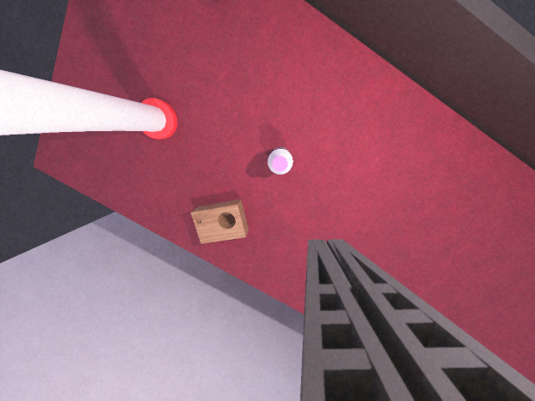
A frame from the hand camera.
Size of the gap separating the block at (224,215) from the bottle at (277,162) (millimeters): 122 mm
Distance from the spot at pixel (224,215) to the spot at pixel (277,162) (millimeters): 242 mm
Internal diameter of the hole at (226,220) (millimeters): 45 mm
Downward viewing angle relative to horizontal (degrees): 72 degrees
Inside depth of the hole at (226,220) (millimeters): 44 mm
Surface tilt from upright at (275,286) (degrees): 90 degrees
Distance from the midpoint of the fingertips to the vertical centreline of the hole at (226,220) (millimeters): 215 mm
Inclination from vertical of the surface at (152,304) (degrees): 0 degrees
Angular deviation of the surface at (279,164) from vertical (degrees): 90 degrees
